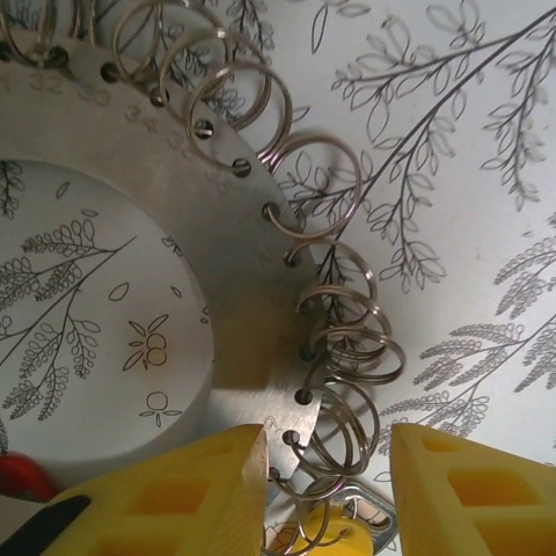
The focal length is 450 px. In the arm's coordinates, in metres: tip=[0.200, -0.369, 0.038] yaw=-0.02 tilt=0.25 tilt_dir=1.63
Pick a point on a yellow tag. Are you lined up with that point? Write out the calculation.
Yellow tag: at (335, 535)
Going straight down, the gripper lands at: (330, 396)
Gap right in the picture ≈ 0.001 m
Gap up in the picture ≈ -0.040 m
Picture right, in the arm's axes = (cos(yaw), sin(yaw)) = (cos(-0.02), sin(-0.02)) = (1.000, -0.020)
Picture up, in the arm's axes = (-sin(yaw), cos(yaw)) = (0.020, 1.000)
Move = gap right × picture right + gap up × picture up = 0.001 × (1.000, -0.020) + (-0.040) × (0.020, 1.000) = (0.000, -0.040) m
New position = tip + move = (0.200, -0.369) + (0.000, -0.040) = (0.200, -0.409) m
Length of the move = √(0.000² + (-0.040)²) = 0.040 m
Lined up (within 0.02 m)? 0.040 ≥ 0.02, so no
